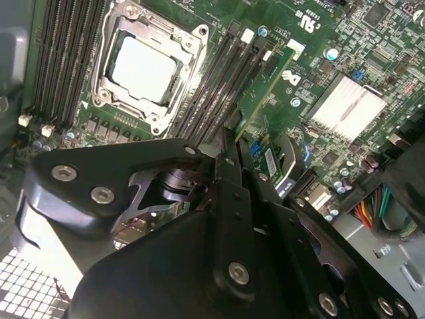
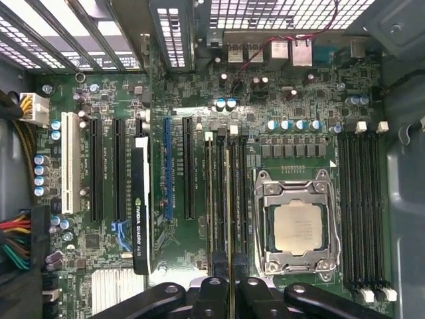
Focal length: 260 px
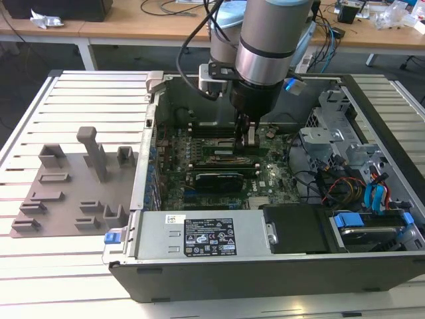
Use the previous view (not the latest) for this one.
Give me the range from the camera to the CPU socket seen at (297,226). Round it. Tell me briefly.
It's roughly 0.23 meters from the lens.
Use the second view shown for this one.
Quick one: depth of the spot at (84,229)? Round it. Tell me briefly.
That's 0.23 meters.
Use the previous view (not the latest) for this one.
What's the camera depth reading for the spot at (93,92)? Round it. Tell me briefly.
I'd say 0.24 meters.
